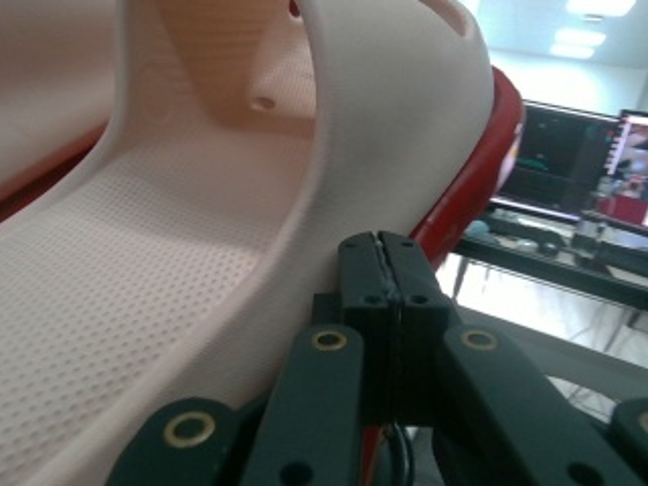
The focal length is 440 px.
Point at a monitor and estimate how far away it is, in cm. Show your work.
Position in the image: (570, 136)
Opposite edges: (539, 212), (573, 110)
Apparent size = sqrt((573 - 539)^2 + (212 - 110)^2) = 108 px
Physical size ≈ 34.8 cm
Distance = focal length * physical size / apparent size = 440 * 34.8 / 108 = 141.8 cm
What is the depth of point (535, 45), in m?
3.794
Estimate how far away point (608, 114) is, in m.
1.426
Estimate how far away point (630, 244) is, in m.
1.418
